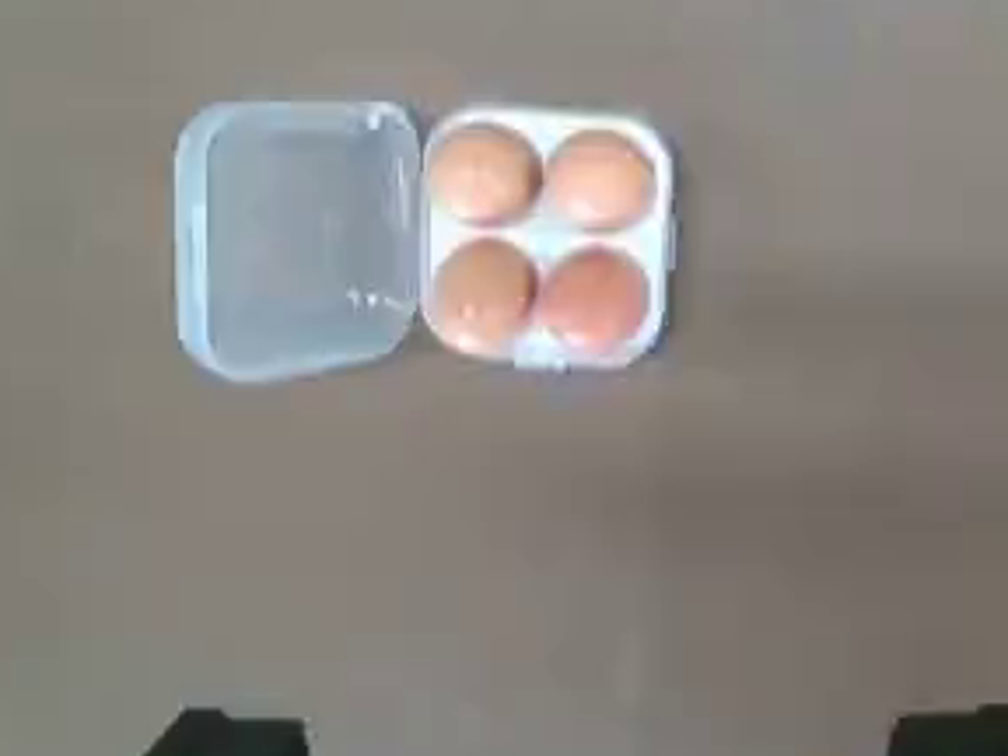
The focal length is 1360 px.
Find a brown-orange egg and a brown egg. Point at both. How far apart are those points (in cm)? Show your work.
Brown-orange egg: at (600, 173), depth ~ 54.0 cm
Brown egg: at (484, 176), depth ~ 52.8 cm
Gap across the image ~ 4.4 cm
Depth gap = 54.0 - 52.8 = 1.2 cm
Straight-line distance = sqrt(gap across the image**2 + depth gap**2) = sqrt(4.4**2 + 1.2**2) = 4.6 cm
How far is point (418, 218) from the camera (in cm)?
55.9
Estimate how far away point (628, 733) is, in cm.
62.8
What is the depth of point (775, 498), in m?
0.601
